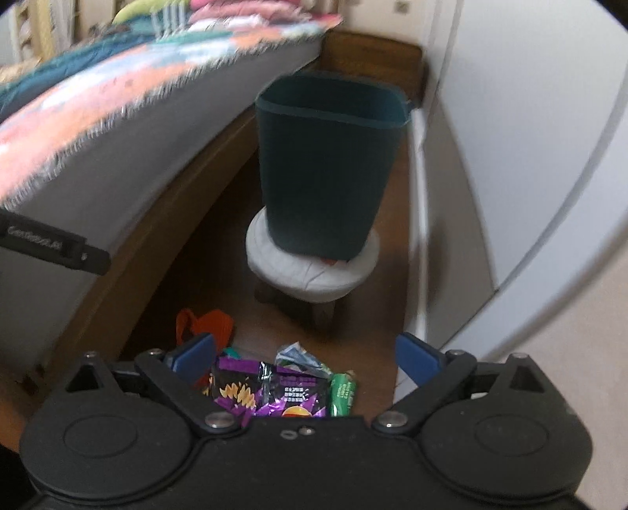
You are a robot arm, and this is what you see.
the dark teal bin located at <328, 169> camera depth: 39 centimetres
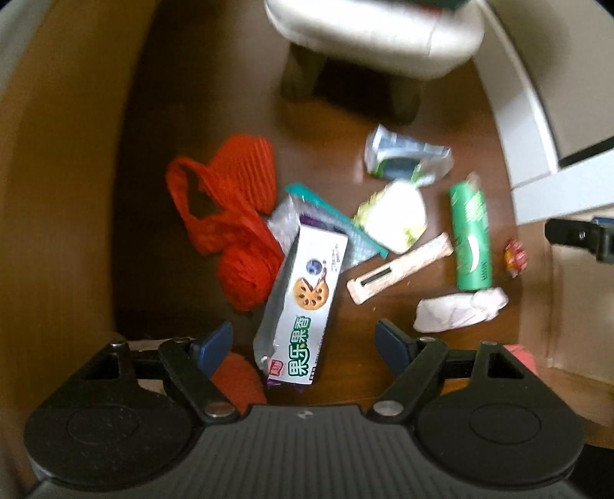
the wooden floor located at <184, 96> camera depth: 33 centimetres
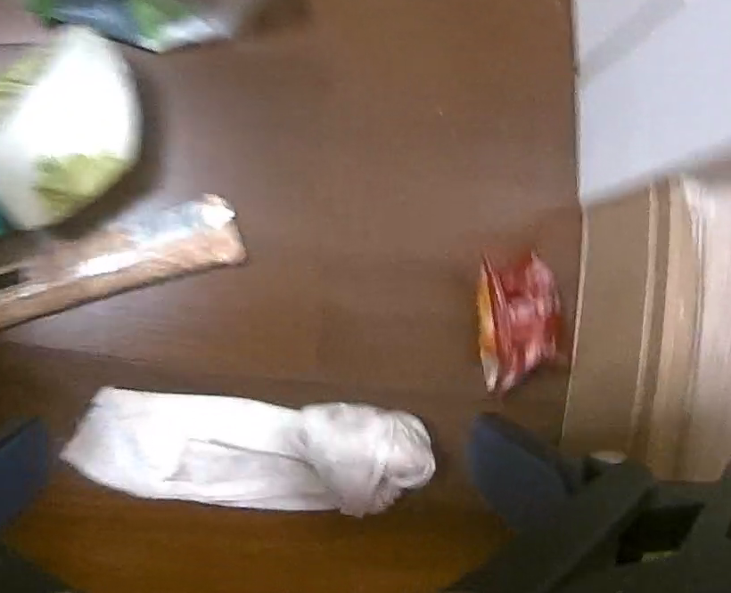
the crumpled white tissue located at <262, 451> camera depth: 26 centimetres
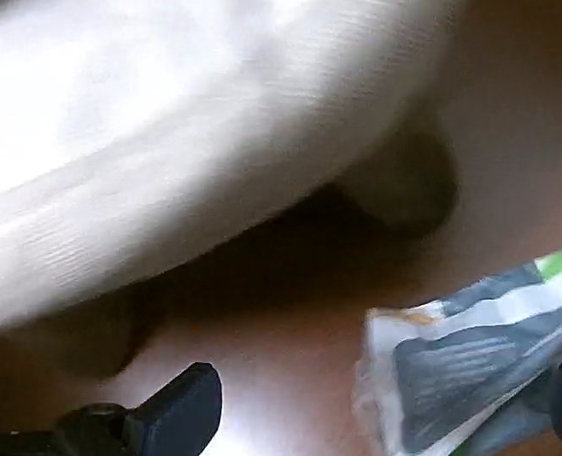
the white round stool located at <96, 78> camera depth: 11 centimetres
